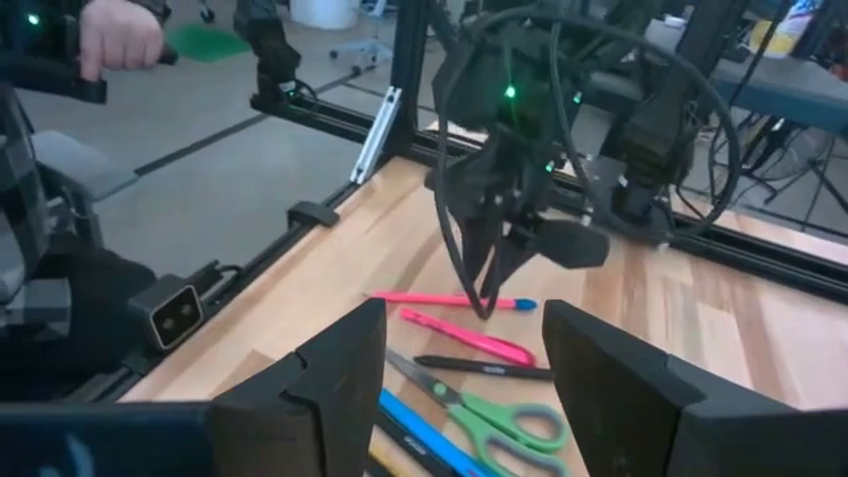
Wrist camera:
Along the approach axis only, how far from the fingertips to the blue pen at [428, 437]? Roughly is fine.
about 16 cm

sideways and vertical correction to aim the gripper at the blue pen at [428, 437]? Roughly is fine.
left 1 cm; down 20 cm

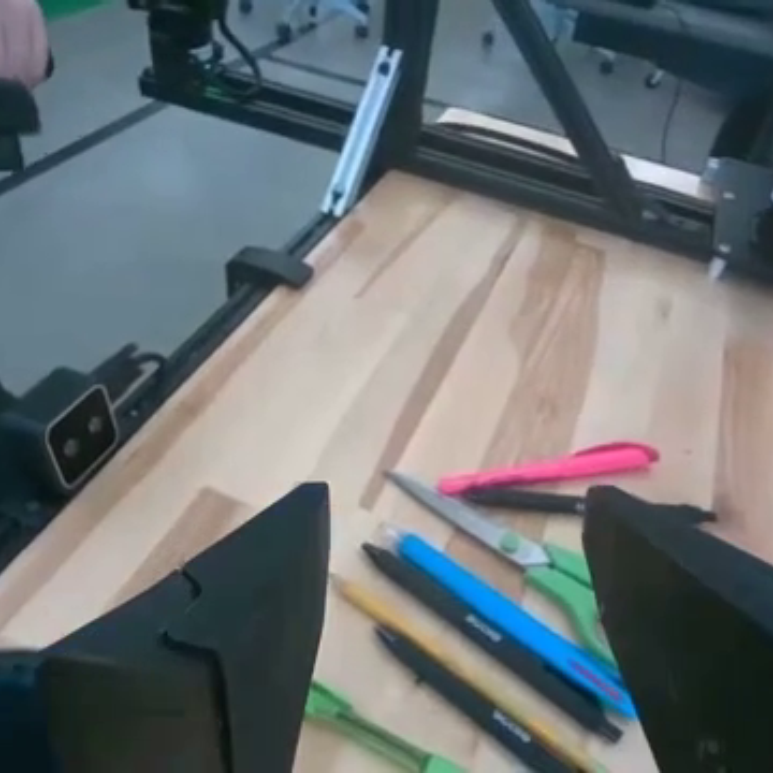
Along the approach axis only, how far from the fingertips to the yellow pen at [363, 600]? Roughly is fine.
about 18 cm

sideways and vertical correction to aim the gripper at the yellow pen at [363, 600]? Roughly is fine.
left 2 cm; down 15 cm

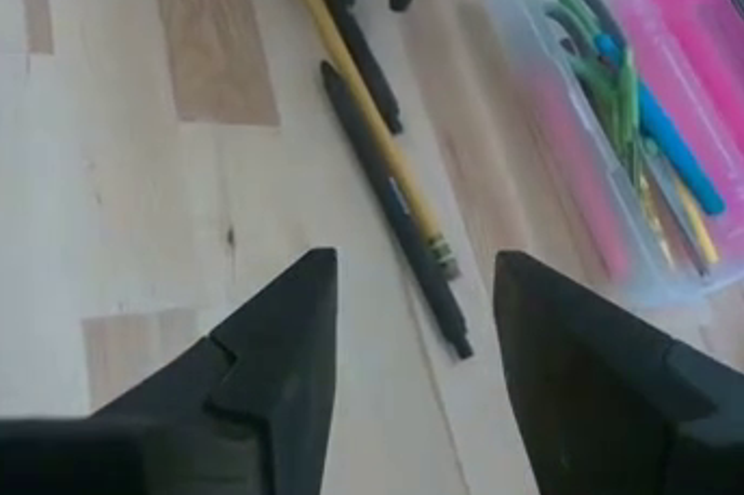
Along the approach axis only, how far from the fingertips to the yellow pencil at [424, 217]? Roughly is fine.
about 19 cm

